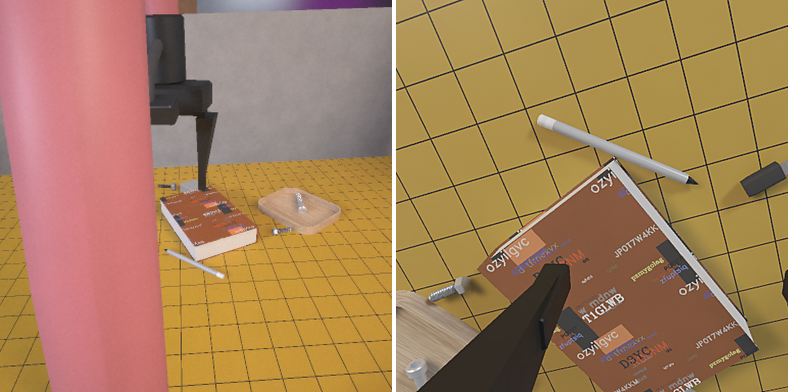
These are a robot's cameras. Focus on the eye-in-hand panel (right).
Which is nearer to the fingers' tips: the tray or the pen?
the pen
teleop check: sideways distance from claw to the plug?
0.070 meters right
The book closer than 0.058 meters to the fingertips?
nope
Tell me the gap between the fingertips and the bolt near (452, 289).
0.222 meters
